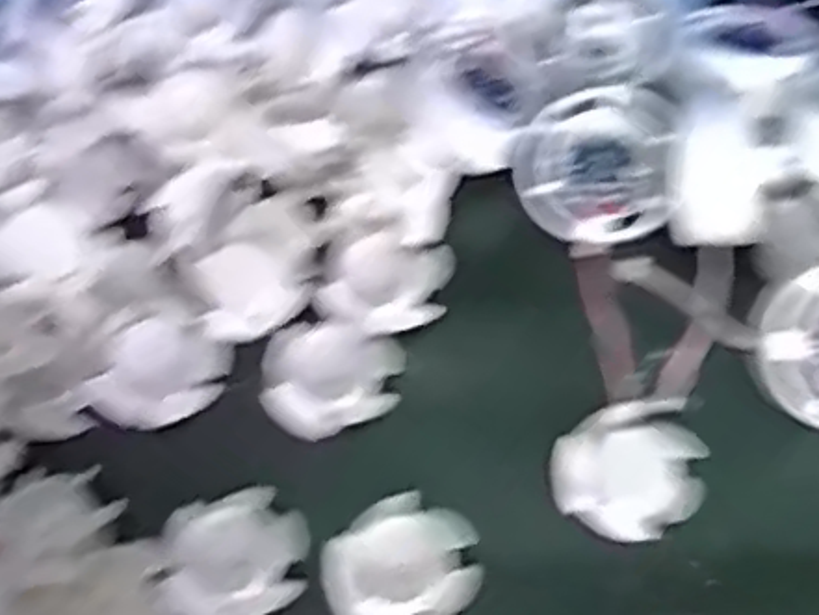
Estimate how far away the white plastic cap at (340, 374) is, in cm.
36.3
